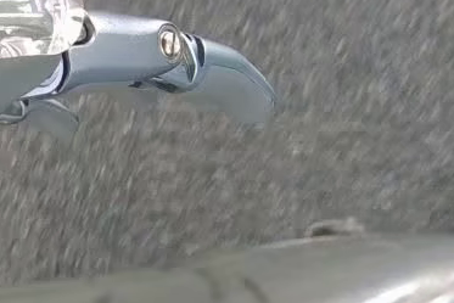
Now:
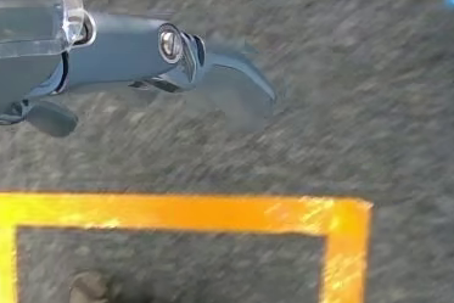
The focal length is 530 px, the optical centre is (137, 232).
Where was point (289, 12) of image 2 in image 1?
[197, 234]
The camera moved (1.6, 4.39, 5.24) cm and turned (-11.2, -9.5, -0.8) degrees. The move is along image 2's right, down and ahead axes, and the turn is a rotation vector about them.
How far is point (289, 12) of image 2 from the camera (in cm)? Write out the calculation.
In image 1: (197, 234)
Lens distortion: small
Corrected for the turn = (197, 234) rotated by (11.2, 9.5, 0.8) degrees = (292, 129)
Disparity in y = 129 − 12 = 117 px
Pixels from centre = 129 − 232 = -103 px
Depth = (focal length × move down − pixels from centre × move ahead) ÷ disparity = (530 × 4.39 − (-103) × 5.24) ÷ 117 = (2326.7 − (-539.72)) ÷ 117 = 2866.42 ÷ 117 = 24.5 cm
